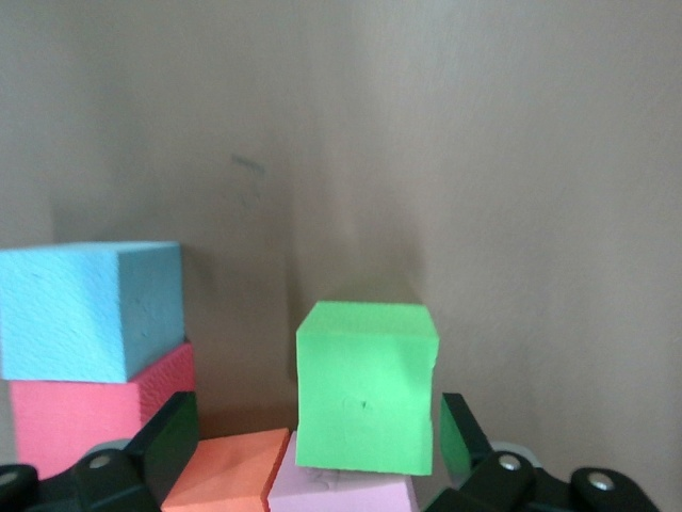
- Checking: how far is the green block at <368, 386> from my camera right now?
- 154 millimetres
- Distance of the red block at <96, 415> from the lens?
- 190 millimetres
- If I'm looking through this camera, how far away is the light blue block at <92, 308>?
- 182 millimetres
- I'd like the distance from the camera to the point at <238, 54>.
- 222 millimetres
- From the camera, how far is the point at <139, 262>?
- 197 millimetres
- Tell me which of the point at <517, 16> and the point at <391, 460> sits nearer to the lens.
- The point at <391, 460>
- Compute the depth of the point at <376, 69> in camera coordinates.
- 216 millimetres
